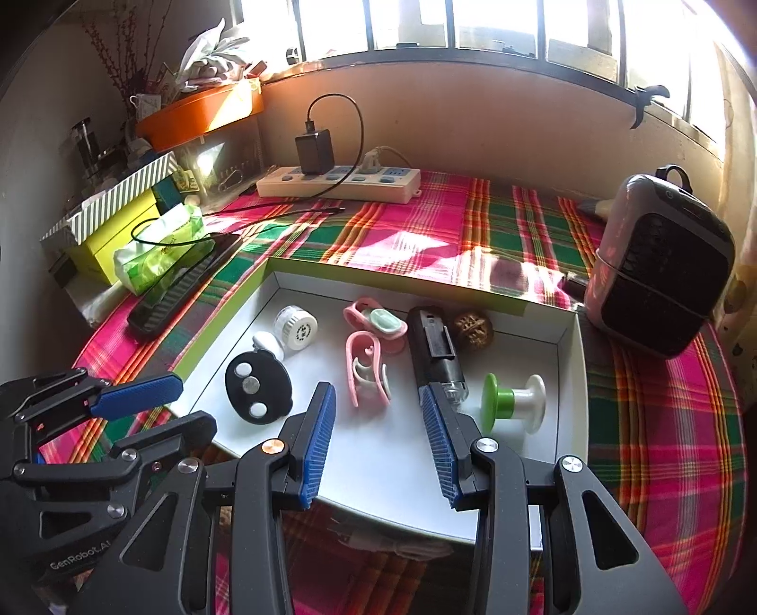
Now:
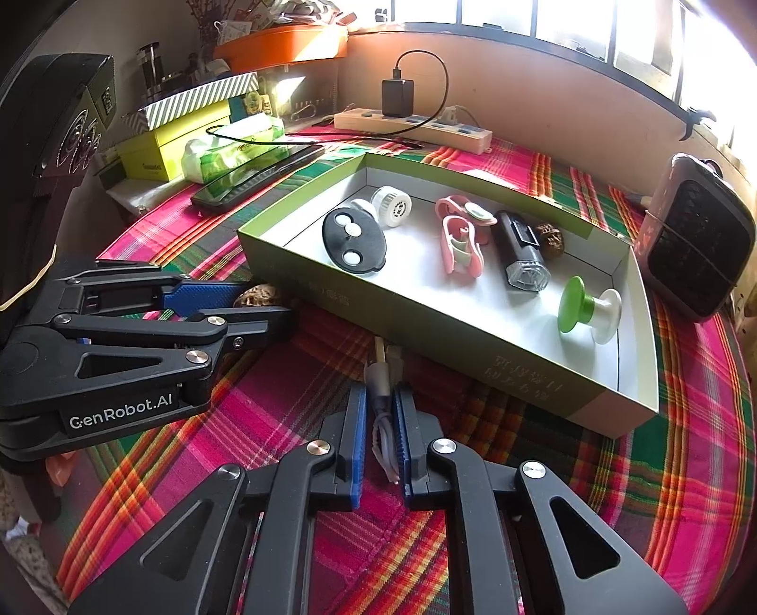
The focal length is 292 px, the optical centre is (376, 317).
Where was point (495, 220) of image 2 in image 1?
[405, 328]
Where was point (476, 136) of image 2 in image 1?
[399, 183]
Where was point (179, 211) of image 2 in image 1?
[120, 333]
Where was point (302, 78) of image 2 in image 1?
[221, 145]
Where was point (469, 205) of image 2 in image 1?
[376, 312]
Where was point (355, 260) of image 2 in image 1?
[261, 412]
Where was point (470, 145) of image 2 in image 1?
[395, 195]
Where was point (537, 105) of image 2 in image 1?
[467, 124]
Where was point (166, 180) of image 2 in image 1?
[109, 284]
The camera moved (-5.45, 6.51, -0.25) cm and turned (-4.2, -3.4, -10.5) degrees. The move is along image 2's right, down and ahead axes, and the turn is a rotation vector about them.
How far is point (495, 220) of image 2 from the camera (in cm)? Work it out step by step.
Same point in image 1: (405, 328)
Lens distortion: too large to triangulate
Estimated depth ≈ 18.2 cm
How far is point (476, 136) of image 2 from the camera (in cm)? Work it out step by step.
Same point in image 1: (399, 183)
Lens distortion: too large to triangulate
Estimated depth ≈ 32.2 cm
